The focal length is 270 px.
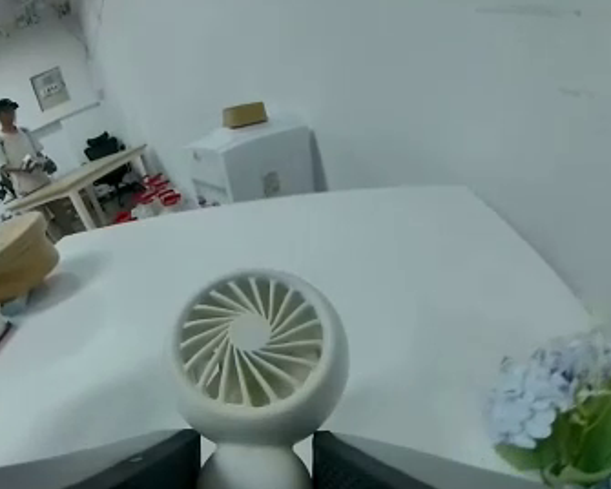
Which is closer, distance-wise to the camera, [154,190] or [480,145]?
[480,145]

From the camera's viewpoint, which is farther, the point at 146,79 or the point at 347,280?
the point at 146,79

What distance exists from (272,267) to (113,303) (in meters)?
0.211

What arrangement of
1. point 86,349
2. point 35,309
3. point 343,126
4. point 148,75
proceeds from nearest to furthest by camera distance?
point 86,349 → point 35,309 → point 343,126 → point 148,75

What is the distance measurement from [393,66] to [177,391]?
2.160 feet

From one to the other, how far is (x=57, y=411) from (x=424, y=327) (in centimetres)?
34.9

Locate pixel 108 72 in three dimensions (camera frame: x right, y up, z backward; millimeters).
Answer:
(-2048, 2012, -2447)

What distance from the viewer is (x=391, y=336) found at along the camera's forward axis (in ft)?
0.743

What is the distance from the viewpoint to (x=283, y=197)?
1.709ft

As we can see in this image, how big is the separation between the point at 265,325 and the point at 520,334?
244 millimetres

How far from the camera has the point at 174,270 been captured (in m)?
0.348

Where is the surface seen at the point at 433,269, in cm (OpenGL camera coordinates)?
(14.3, -2.4, -30.4)

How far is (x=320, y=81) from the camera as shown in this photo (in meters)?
0.693

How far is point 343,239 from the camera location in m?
0.370

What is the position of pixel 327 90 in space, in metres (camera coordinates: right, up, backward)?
(0.062, 0.392, -0.690)

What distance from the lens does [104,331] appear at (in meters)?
0.256

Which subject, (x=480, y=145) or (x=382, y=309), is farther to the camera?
(x=480, y=145)

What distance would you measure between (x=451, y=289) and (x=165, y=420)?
0.292 metres

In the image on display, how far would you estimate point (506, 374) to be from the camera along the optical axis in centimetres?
18.0

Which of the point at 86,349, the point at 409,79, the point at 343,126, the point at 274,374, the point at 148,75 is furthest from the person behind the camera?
the point at 148,75

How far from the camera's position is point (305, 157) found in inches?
32.39

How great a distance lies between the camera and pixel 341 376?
0.302ft

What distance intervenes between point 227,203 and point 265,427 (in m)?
0.709
